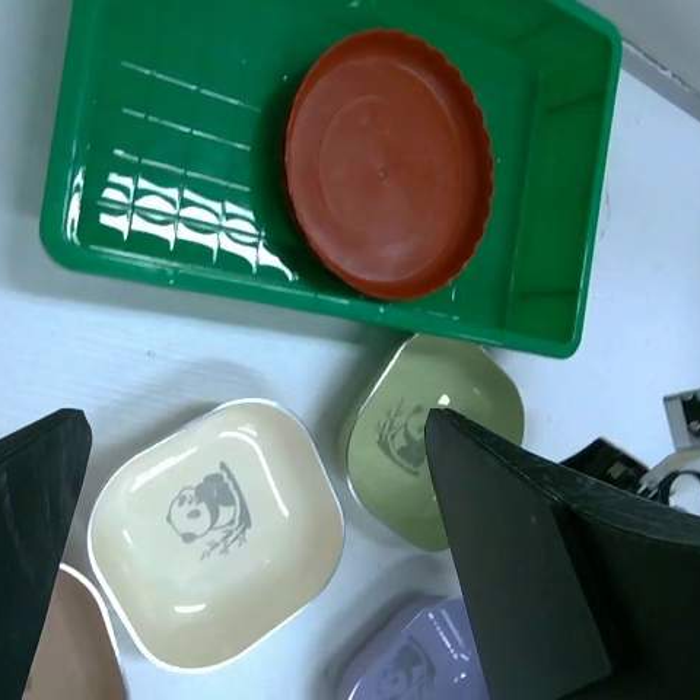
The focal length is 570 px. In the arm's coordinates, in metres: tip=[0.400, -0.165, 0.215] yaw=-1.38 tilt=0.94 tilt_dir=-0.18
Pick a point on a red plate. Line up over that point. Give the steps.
Red plate: pixel (387, 139)
Spot straight below the gripper: (112, 377)
Offset right in the picture ≈ 0.184 m
Offset up in the picture ≈ 0.157 m
Picture right, in the arm's axes = (cos(yaw), sin(yaw)) = (cos(-1.38), sin(-1.38)) = (0.190, -0.982)
Picture up, in the arm's axes = (-sin(yaw), cos(yaw)) = (0.982, 0.190)
Move = offset right * picture right + offset up * picture up = 0.184 * (0.190, -0.982) + 0.157 * (0.982, 0.190) = (0.189, -0.151) m
New position = tip + move = (0.400, -0.165) + (0.189, -0.151) = (0.589, -0.316) m
Length of the move = sqrt(0.189^2 + (-0.151)^2) = 0.242 m
Already lined up (within 0.02 m)? 0.242 >= 0.02, so no
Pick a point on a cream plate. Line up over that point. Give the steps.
Cream plate: pixel (216, 531)
Spot straight below the gripper: (112, 377)
Offset right in the picture ≈ 0.064 m
Offset up in the picture ≈ -0.102 m
Picture right, in the arm's axes = (cos(yaw), sin(yaw)) = (cos(-1.38), sin(-1.38)) = (0.190, -0.982)
Picture up, in the arm's axes = (-sin(yaw), cos(yaw)) = (0.982, 0.190)
Move = offset right * picture right + offset up * picture up = 0.064 * (0.190, -0.982) + (-0.102) * (0.982, 0.190) = (-0.088, -0.082) m
New position = tip + move = (0.400, -0.165) + (-0.088, -0.082) = (0.312, -0.247) m
Length of the move = sqrt((-0.088)^2 + (-0.082)^2) = 0.120 m
Already lined up (within 0.02 m)? 0.120 >= 0.02, so no
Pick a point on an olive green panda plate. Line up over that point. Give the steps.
Olive green panda plate: pixel (436, 372)
Spot straight below the gripper: (112, 377)
Offset right in the picture ≈ 0.238 m
Offset up in the picture ≈ -0.005 m
Picture right, in the arm's axes = (cos(yaw), sin(yaw)) = (cos(-1.38), sin(-1.38)) = (0.190, -0.982)
Picture up, in the arm's axes = (-sin(yaw), cos(yaw)) = (0.982, 0.190)
Move = offset right * picture right + offset up * picture up = 0.238 * (0.190, -0.982) + (-0.005) * (0.982, 0.190) = (0.040, -0.235) m
New position = tip + move = (0.400, -0.165) + (0.040, -0.235) = (0.440, -0.400) m
Length of the move = sqrt(0.040^2 + (-0.235)^2) = 0.238 m
Already lined up (within 0.02 m)? 0.238 >= 0.02, so no
